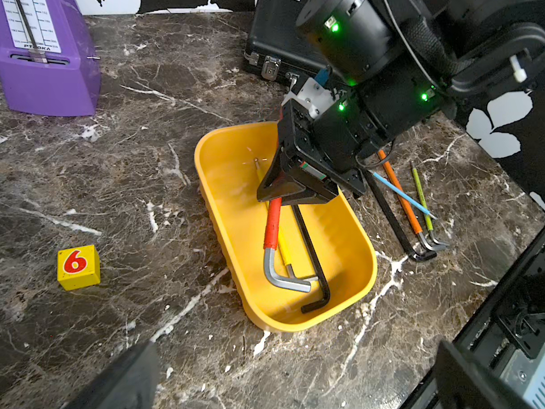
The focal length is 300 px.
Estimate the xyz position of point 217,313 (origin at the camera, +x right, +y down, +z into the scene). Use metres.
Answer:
(-0.057, 0.108, 0.338)

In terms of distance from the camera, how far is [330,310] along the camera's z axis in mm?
310

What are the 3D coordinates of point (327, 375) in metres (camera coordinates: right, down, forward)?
(0.061, 0.171, 0.331)

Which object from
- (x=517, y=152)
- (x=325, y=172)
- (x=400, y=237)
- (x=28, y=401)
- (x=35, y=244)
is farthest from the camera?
(x=517, y=152)

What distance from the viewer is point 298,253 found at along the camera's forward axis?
390mm

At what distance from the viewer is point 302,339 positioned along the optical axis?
1.129ft

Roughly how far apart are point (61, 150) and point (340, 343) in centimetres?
39.8

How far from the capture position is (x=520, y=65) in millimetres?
163

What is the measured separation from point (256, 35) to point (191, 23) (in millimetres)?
166

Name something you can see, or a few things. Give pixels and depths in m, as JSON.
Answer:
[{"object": "red-sleeved hex key", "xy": [273, 224], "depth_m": 0.302}]

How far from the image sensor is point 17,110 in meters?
0.407

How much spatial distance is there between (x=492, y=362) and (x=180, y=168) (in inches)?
18.84

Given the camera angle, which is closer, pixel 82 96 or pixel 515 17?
pixel 515 17

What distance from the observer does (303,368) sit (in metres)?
0.330

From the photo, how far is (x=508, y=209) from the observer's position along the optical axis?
0.551 metres

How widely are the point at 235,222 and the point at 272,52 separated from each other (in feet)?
0.960

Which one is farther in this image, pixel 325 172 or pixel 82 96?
pixel 82 96

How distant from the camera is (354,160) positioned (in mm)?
250
